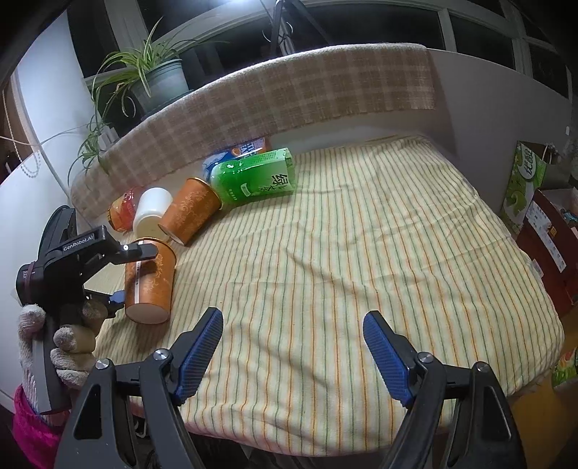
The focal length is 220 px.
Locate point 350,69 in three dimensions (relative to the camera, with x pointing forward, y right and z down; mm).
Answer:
(261, 97, -289)

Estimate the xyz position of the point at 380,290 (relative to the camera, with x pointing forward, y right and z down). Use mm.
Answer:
(171, 75, 34)

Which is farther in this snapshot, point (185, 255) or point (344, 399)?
point (185, 255)

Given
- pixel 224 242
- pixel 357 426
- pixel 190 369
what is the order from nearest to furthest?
pixel 190 369 → pixel 357 426 → pixel 224 242

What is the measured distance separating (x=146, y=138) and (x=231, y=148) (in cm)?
19.2

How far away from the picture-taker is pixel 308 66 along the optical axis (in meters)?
0.263

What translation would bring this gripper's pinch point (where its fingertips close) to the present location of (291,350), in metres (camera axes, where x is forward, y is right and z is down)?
(0.031, 0.000, 0.042)

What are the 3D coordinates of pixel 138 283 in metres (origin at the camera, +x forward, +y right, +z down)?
(0.193, -0.159, 0.036)

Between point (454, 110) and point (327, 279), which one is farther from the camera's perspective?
point (454, 110)

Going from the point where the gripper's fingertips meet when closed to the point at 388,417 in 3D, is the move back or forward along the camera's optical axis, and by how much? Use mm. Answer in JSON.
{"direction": "back", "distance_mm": 25}

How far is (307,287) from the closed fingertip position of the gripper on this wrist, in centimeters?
7.0

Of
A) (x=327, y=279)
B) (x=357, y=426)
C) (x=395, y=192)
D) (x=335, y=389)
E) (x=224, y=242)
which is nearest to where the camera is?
(x=357, y=426)

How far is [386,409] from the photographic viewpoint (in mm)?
109

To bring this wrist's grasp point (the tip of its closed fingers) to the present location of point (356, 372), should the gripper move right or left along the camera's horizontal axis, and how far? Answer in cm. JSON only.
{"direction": "right", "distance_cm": 4.5}

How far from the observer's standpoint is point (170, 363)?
0.211ft

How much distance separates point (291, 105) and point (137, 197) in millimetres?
370

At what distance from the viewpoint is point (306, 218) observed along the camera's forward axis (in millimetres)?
264

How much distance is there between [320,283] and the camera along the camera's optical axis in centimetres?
19.6

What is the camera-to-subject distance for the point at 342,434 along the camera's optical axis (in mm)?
105

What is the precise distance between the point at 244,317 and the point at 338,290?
0.087 metres

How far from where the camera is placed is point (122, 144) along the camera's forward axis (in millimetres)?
338

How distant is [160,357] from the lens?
0.212 feet

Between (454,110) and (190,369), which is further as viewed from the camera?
(454,110)

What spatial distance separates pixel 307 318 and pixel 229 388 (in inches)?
3.51

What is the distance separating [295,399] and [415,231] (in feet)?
0.619

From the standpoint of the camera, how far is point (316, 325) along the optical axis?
17.1 centimetres

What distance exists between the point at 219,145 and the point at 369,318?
390mm
